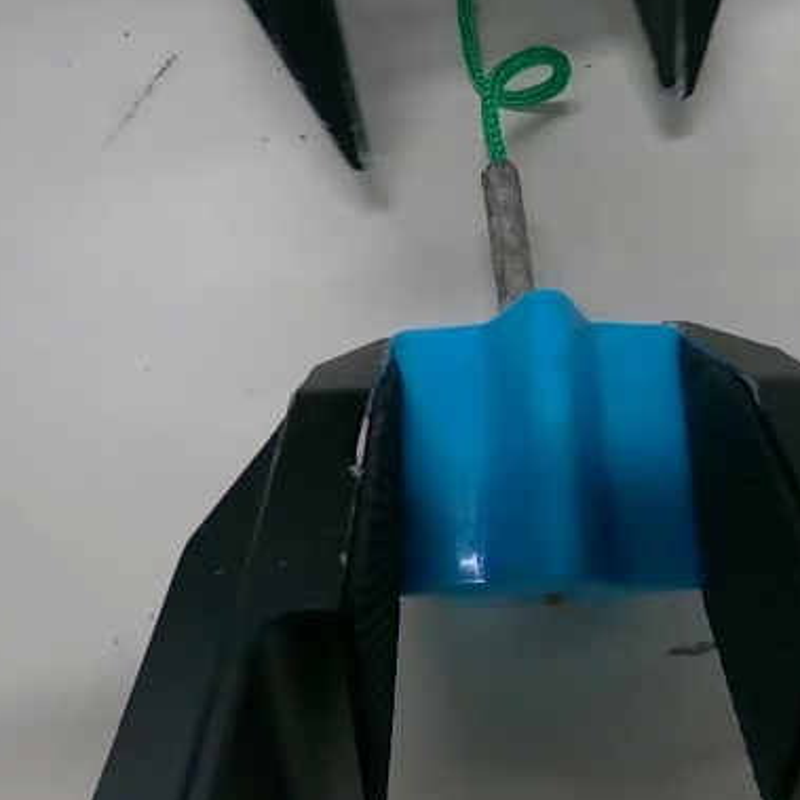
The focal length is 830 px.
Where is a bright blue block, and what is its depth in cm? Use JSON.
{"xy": [543, 461], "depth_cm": 8.1}
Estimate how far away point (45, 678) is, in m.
0.10
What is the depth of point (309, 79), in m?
0.11
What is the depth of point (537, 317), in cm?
8.8
